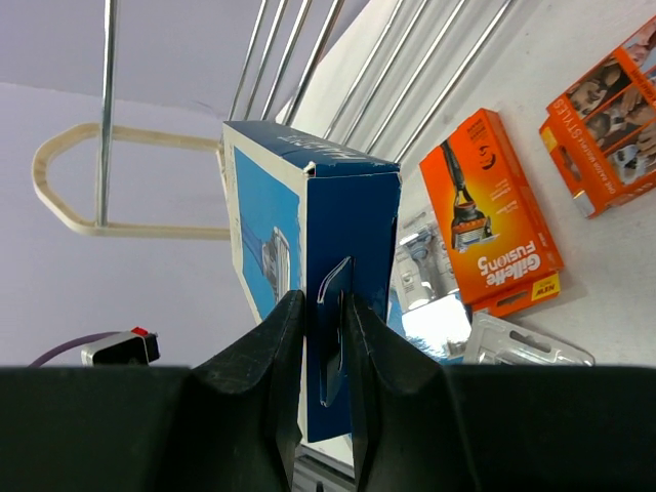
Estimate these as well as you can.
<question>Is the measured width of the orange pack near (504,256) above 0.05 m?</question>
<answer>yep</answer>
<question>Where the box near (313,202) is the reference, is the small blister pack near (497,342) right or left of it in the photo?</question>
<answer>right</answer>
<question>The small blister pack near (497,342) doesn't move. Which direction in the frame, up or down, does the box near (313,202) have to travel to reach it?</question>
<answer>down</answer>
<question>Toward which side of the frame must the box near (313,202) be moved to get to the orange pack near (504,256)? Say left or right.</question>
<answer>right</answer>
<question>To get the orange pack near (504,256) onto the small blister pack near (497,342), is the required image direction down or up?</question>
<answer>down</answer>
